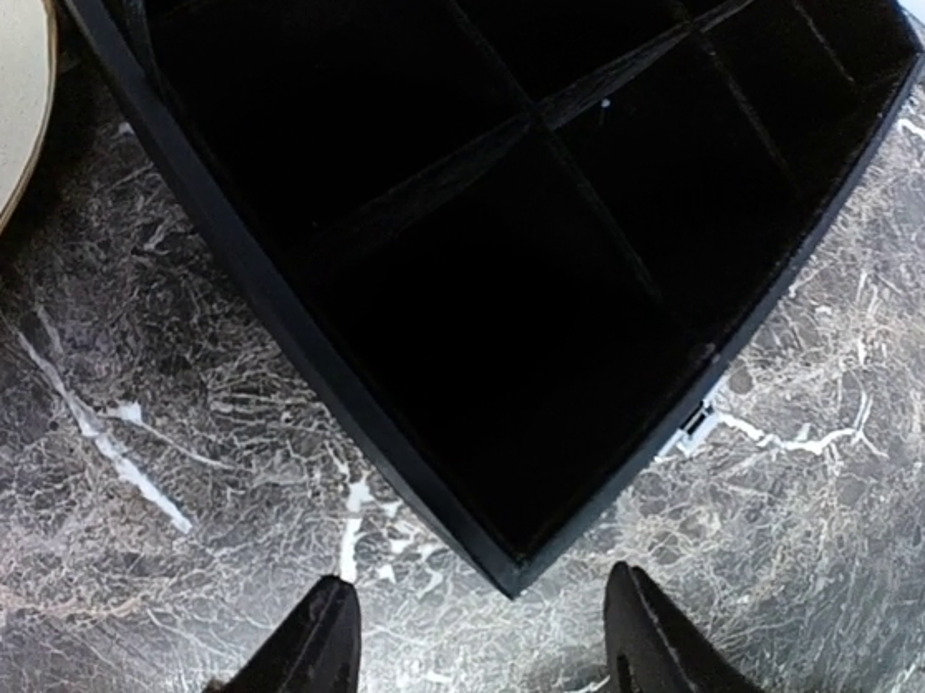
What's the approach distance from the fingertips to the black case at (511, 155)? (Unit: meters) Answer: approx. 0.101 meters
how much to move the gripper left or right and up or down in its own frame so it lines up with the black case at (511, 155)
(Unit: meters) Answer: right 0.010 meters, then up 0.057 meters
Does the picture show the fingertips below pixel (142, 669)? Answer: no
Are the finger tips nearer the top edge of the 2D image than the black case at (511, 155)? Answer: no
